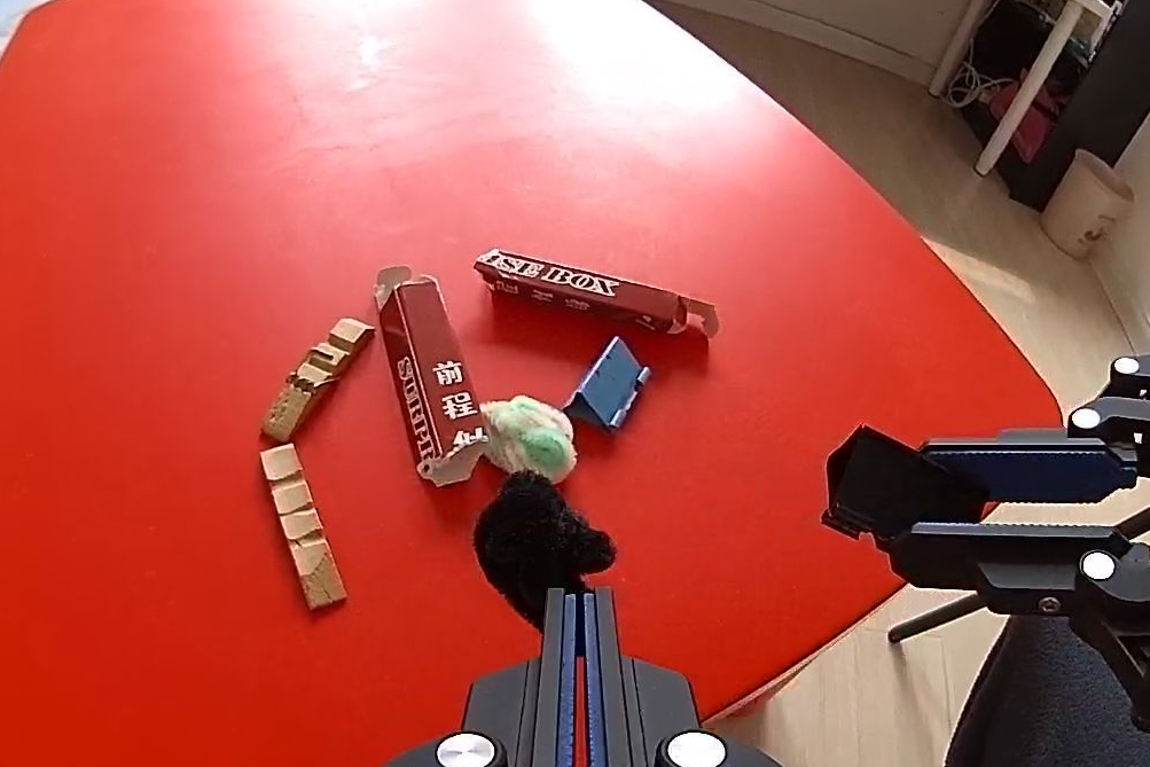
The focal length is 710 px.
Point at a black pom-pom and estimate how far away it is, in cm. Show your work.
Location: (536, 546)
Edges: (497, 589), (571, 508)
Apparent size = √((571 - 497)² + (589 - 508)²) = 110 px
Physical size ≈ 2.0 cm
Depth = focal length · physical size / apparent size = 710 · 2.0 / 110 = 12.9 cm
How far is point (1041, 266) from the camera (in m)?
1.35
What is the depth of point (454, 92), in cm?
36.9
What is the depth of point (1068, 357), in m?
1.17
